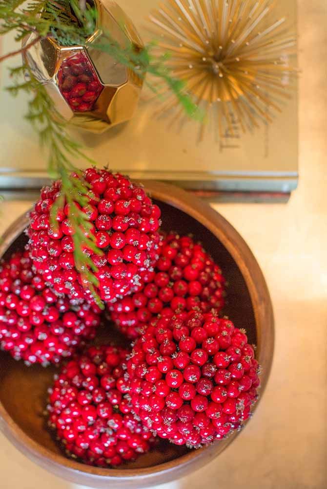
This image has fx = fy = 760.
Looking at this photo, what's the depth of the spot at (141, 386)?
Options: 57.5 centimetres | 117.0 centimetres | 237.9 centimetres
57.5 centimetres
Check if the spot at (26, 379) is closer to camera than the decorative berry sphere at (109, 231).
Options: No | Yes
No
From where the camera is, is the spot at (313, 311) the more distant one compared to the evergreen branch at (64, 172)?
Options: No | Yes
Yes
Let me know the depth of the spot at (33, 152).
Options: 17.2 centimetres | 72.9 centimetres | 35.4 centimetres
72.9 centimetres
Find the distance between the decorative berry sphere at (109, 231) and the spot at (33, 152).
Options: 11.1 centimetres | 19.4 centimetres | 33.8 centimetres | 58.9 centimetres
19.4 centimetres
